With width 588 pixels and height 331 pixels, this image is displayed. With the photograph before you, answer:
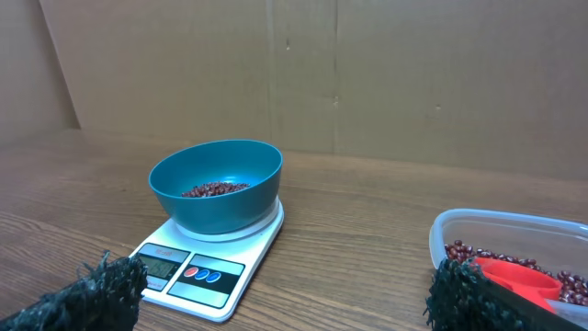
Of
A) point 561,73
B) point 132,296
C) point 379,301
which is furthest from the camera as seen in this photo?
point 561,73

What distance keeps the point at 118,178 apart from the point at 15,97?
502mm

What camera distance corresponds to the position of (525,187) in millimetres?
489

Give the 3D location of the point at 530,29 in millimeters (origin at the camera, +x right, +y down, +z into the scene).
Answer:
(369, -207, 455)

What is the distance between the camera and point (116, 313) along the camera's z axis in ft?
0.269

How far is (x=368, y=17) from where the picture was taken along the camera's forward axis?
0.528m

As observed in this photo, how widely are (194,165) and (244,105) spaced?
282mm

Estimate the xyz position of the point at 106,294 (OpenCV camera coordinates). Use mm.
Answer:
(-47, 33, 76)

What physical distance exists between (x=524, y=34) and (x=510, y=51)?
2.7cm

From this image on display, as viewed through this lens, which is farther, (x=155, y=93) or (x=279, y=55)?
(x=155, y=93)

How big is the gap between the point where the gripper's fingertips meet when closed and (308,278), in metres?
0.260

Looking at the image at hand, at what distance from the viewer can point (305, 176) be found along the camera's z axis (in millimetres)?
563

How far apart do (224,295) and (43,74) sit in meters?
0.929

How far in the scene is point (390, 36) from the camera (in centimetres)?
52.7

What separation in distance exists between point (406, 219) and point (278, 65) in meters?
0.393

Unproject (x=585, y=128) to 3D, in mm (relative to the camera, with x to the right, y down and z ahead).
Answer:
(477, -58, 479)

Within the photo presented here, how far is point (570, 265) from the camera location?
29.0 centimetres

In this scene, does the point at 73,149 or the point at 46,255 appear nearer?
the point at 46,255

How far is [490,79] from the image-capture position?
1.637 feet

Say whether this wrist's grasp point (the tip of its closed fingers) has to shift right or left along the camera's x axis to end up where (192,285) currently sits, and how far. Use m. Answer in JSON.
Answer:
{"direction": "left", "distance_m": 0.104}

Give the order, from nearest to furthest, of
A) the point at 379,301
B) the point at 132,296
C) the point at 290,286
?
the point at 132,296 < the point at 379,301 < the point at 290,286

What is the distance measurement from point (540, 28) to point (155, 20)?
74.0 cm

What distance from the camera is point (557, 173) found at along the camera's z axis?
51.7cm

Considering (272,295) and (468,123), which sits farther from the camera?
(468,123)

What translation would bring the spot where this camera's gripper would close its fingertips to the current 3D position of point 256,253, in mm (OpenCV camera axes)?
(-40, 69, 252)

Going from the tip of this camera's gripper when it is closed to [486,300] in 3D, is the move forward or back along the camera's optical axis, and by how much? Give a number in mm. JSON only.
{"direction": "back", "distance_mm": 21}

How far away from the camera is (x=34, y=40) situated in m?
0.810
